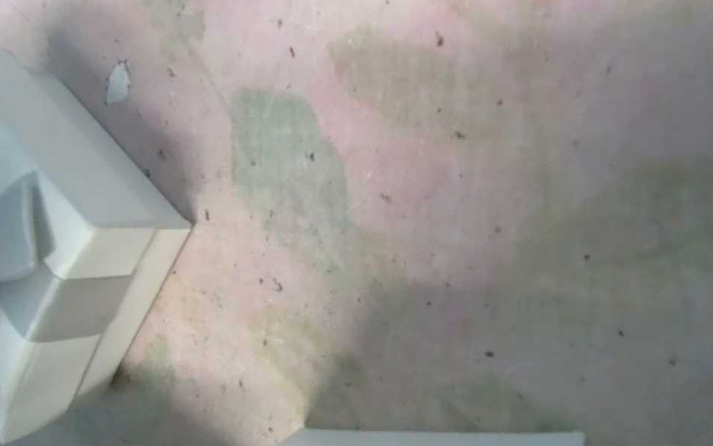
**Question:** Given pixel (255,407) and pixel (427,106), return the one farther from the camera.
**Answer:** It would be pixel (255,407).

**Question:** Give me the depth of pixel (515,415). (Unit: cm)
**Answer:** Estimated at 10.7 cm.

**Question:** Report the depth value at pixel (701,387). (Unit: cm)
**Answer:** 9.2 cm.

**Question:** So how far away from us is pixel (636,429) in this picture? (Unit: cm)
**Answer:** 9.7 cm or so.

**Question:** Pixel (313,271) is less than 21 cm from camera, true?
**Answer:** Yep.

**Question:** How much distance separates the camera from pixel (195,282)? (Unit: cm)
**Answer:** That's 14.9 cm.

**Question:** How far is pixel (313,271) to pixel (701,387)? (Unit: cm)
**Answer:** Looks like 8.7 cm.

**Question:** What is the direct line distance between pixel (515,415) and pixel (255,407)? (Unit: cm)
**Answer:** I get 7.2 cm.

